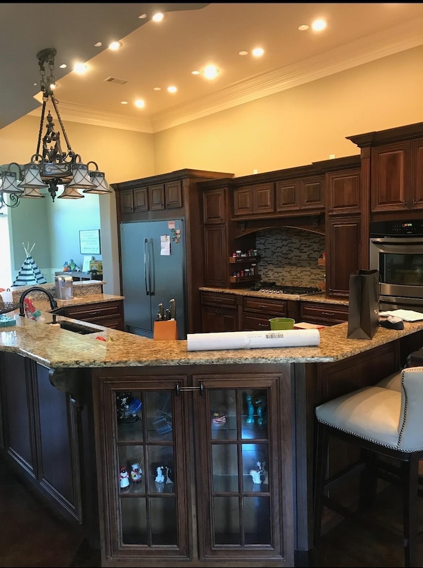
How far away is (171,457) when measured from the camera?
191cm

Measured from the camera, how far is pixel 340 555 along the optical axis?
1.78 metres

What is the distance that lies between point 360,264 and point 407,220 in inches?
23.1

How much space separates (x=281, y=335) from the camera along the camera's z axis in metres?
1.87

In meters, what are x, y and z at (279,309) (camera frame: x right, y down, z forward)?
(0.70, 0.26, 4.64)

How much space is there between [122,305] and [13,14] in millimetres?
3133

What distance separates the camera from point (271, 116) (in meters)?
5.17

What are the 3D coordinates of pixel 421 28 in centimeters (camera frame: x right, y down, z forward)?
(178, -217, 380)

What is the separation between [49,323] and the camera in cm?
318

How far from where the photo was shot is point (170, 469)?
6.31 feet

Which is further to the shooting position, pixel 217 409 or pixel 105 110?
pixel 105 110

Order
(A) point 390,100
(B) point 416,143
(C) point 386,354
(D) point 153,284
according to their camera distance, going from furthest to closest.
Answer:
1. (D) point 153,284
2. (A) point 390,100
3. (B) point 416,143
4. (C) point 386,354

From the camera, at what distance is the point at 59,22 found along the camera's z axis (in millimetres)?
1914

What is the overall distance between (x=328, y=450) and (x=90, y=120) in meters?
5.42

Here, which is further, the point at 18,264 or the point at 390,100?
the point at 18,264

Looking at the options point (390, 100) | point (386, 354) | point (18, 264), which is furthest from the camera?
point (18, 264)

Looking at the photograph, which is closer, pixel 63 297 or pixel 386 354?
pixel 386 354

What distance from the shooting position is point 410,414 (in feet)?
5.78

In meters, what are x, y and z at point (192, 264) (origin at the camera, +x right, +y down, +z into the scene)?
(-0.24, -0.23, 5.47)

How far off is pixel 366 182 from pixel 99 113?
12.8 feet

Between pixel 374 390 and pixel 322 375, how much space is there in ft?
0.93

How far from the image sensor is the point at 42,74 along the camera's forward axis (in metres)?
3.04

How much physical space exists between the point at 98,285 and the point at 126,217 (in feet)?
4.84
